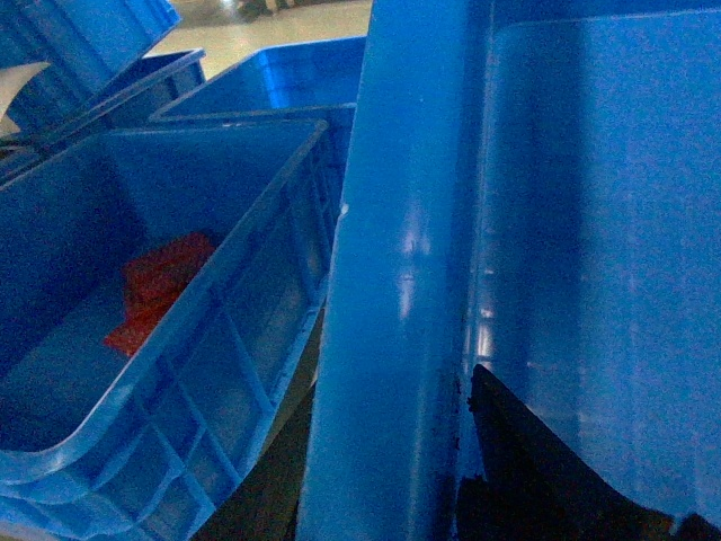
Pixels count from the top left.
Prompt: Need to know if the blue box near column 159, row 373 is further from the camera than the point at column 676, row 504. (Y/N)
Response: Y.

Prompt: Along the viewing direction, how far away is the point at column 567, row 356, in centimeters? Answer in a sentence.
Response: Looking through the camera, the point at column 567, row 356 is about 20 centimeters away.

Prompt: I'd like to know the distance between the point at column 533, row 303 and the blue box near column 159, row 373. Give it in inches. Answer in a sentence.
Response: Measured in 3D, the distance from the point at column 533, row 303 to the blue box near column 159, row 373 is 8 inches.

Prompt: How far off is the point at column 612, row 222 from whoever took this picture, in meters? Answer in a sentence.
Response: From where the picture was taken, the point at column 612, row 222 is about 0.22 meters away.

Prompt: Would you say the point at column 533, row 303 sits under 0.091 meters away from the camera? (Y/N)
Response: N.

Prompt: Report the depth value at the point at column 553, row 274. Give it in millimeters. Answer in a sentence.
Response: The camera is separated from the point at column 553, row 274 by 215 millimeters.

